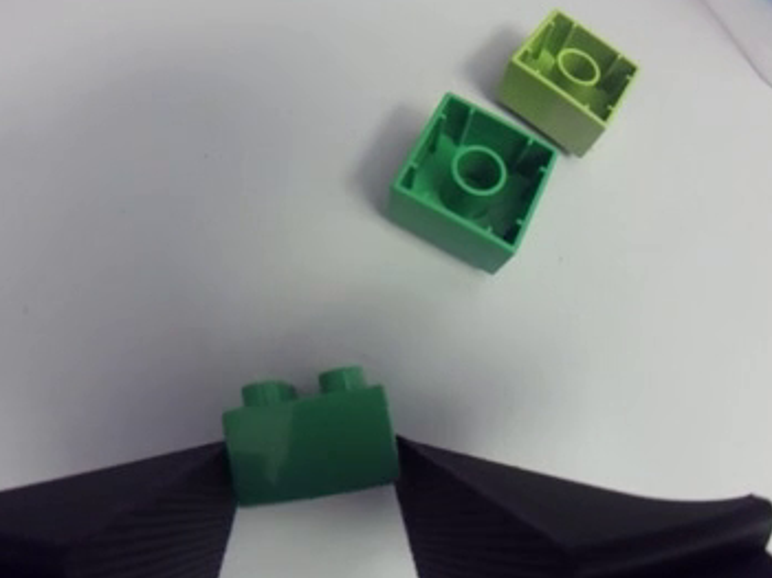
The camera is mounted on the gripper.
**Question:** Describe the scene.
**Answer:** Two dark gripper jaws hold a green toy brick above a white surface. Another green brick and a lime one lie upside down nearby, showing their hollow undersides.

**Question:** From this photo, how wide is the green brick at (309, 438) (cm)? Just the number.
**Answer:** 2.5

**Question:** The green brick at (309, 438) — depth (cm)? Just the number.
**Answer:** 11.8

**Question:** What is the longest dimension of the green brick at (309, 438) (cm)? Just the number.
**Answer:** 4.0

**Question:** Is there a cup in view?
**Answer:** No, no cup.

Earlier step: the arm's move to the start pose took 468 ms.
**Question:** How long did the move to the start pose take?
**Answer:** The move to the start pose took 468 ms.

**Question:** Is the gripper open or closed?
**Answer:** The gripper is partly open, with its jaws closed around an object.

